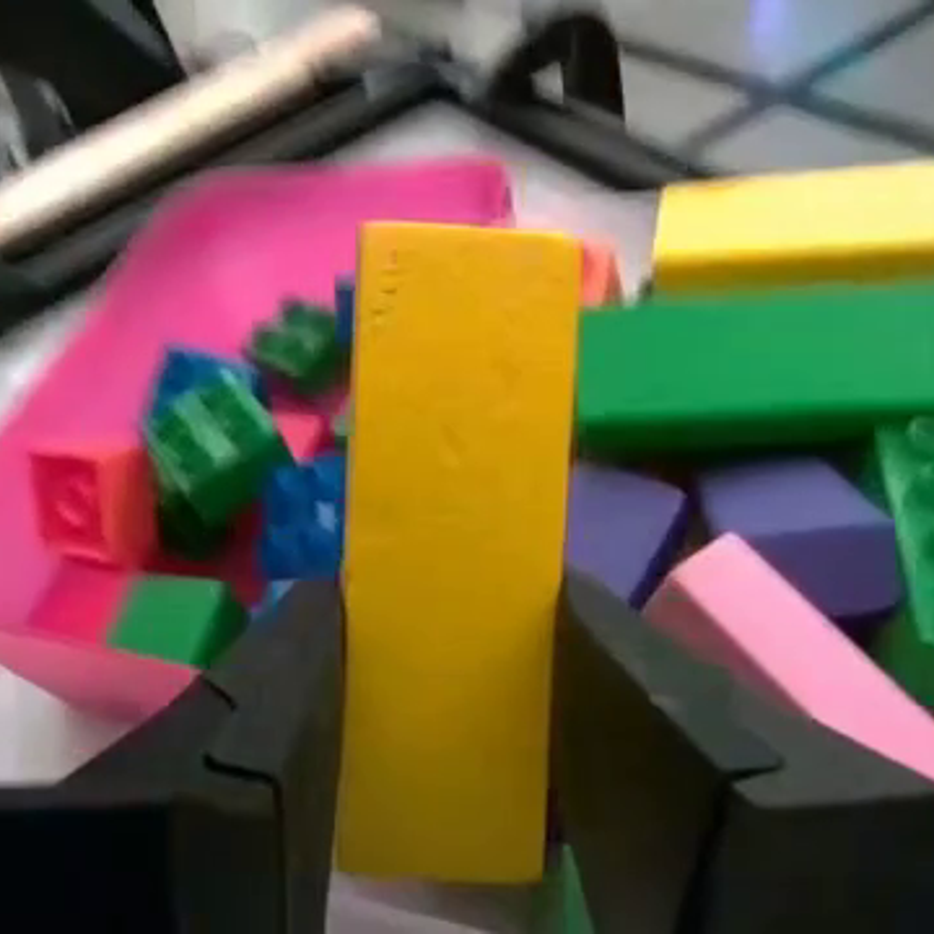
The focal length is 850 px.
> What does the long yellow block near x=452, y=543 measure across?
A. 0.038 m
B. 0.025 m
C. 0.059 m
B
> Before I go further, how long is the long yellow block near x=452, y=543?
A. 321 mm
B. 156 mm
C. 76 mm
C
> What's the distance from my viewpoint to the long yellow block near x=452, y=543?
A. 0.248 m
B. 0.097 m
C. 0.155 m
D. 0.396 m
B
